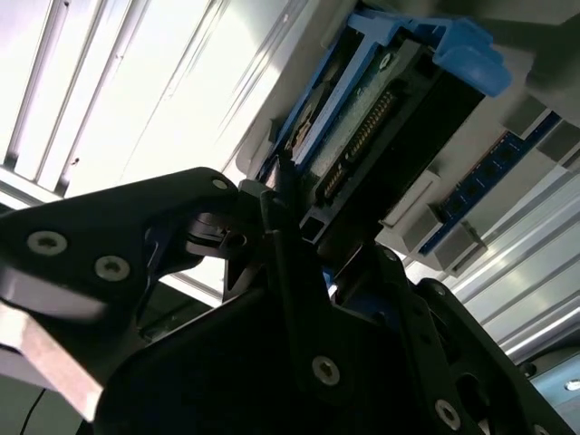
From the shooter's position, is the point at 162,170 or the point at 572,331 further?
the point at 572,331

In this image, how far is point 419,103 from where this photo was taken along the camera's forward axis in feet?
0.324

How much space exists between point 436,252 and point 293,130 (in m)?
0.178

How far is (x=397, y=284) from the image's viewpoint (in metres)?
0.107

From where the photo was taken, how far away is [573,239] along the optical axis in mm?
309

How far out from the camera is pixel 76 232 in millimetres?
72

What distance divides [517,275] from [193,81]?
0.328m

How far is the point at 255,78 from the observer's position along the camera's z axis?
24.4cm

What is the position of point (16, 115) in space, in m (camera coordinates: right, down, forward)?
(-0.200, -0.074, 0.261)

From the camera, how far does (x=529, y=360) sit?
0.383m

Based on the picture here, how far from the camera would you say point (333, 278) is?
12.9 cm

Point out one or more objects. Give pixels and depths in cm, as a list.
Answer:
- disk [381,119]: 10.6 cm

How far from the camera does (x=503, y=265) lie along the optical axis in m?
0.327

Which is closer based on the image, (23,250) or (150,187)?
(23,250)

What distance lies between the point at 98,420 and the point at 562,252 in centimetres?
38.0

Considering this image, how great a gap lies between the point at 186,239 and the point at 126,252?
0.092ft

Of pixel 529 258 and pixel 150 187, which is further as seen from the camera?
pixel 529 258

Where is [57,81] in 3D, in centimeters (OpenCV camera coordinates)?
(-16.1, -9.4, 24.8)
